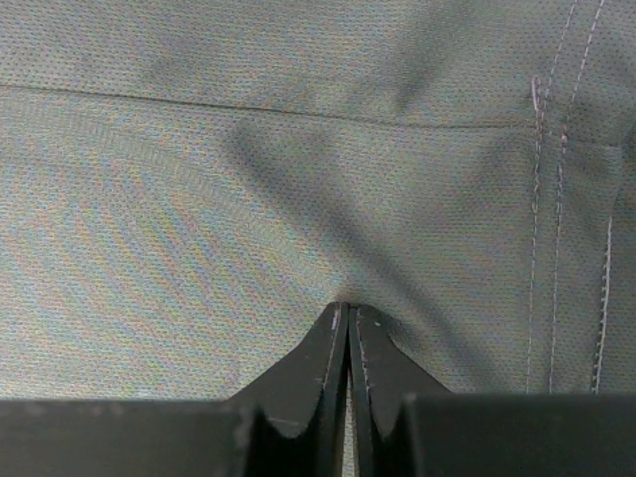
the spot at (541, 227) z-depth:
0.140m
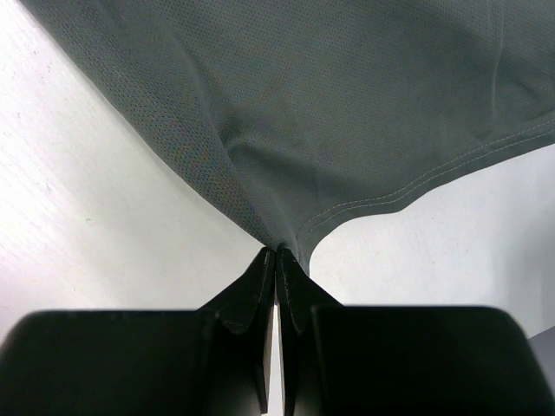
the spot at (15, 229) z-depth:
0.167m
